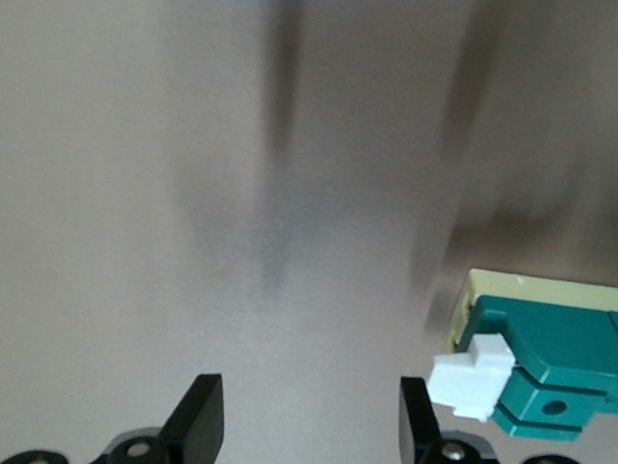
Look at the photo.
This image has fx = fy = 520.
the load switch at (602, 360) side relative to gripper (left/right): right
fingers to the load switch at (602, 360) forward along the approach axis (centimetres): 1.7
